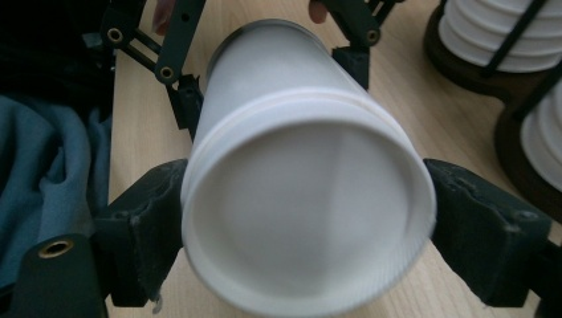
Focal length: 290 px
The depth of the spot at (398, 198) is 3 inches.
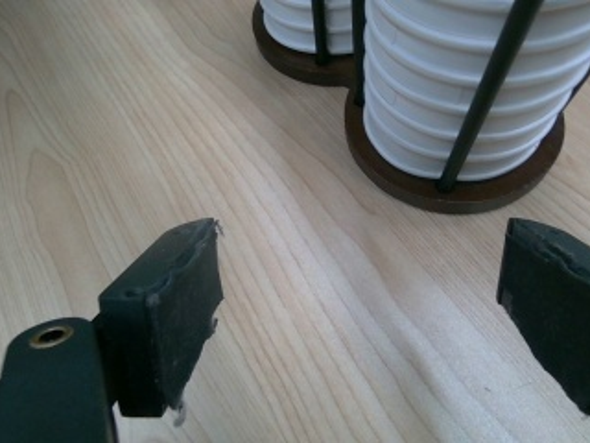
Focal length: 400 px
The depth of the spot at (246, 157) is 8 inches.
